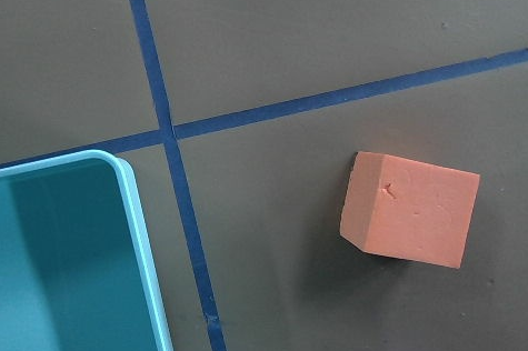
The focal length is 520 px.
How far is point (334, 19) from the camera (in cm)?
35.8
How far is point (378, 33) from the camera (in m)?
0.36
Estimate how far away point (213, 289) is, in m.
0.36
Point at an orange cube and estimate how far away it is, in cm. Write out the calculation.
Pixel: (410, 209)
Edges: (344, 196), (469, 223)
Size in the image = sqrt((469 - 344)^2 + (223 - 196)^2) = 128 px
Actual size: about 8.2 cm
Depth = focal length * actual size / size in the image = 520 * 8.2 / 128 = 33.3 cm
